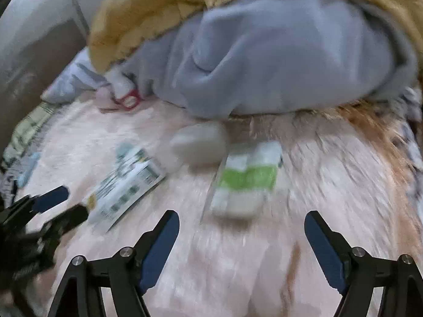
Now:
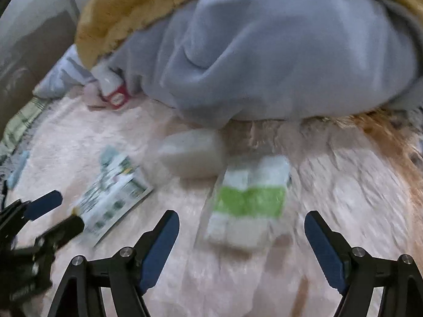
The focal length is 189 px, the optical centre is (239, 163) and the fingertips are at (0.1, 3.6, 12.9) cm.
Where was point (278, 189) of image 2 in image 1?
[271, 167]
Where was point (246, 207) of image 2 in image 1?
[245, 184]
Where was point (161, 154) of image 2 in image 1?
[173, 145]
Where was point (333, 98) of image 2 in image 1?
[316, 92]
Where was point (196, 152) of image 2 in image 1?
[203, 141]
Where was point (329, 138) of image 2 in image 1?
[317, 128]
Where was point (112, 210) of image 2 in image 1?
[128, 194]
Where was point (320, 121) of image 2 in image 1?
[309, 113]
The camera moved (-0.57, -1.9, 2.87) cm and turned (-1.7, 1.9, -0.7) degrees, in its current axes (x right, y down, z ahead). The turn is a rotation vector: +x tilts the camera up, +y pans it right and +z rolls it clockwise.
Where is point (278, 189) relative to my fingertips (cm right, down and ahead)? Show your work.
Match in image 1: (271, 167)
Lens distortion: small
With the camera's turn undone = (271, 167) rotated by (1.7, -1.9, 0.7) degrees = (265, 162)
Shift in y = 162 - 189 = -27 px
Pixels from centre = 162 - 163 = -1 px
Depth = (focal length × move down - pixels from centre × move ahead) / shift = (189 × (-1.9) - (-1) × 2.87) / (-27) = (-359.1 - (-2.87)) / (-27) = -356.23 / (-27) = 13.2 cm
Right of the camera = (x - centre x) × depth / focal length = (278 - 239) × 13.2 / 189 = 2.7 cm
Down from the camera = (y - centre y) × depth / focal length = (189 - 163) × 13.2 / 189 = 1.8 cm
Offset = (right, down, depth) - fingertips = (2.7, 1.8, 13.2) - (0.1, 3.6, 12.9) = (2.6, -1.8, 0.3) cm
Between the fingers? maybe
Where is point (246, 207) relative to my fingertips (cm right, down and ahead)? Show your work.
Match in image 1: (245, 184)
Lens distortion: small
With the camera's turn undone = (245, 184) rotated by (1.7, -1.9, 0.7) degrees = (239, 178)
Shift in y = 178 - 207 = -29 px
Pixels from centre = 178 - 163 = 15 px
Depth = (focal length × move down - pixels from centre × move ahead) / shift = (189 × (-1.9) - 15 × 2.87) / (-29) = (-359.1 - 43.05) / (-29) = -402.15 / (-29) = 13.9 cm
Right of the camera = (x - centre x) × depth / focal length = (246 - 239) × 13.9 / 189 = 0.5 cm
Down from the camera = (y - centre y) × depth / focal length = (207 - 163) × 13.9 / 189 = 3.2 cm
Offset = (right, down, depth) - fingertips = (0.5, 3.2, 13.9) - (0.1, 3.6, 12.9) = (0.4, -0.4, 1.0) cm
Between the fingers? maybe
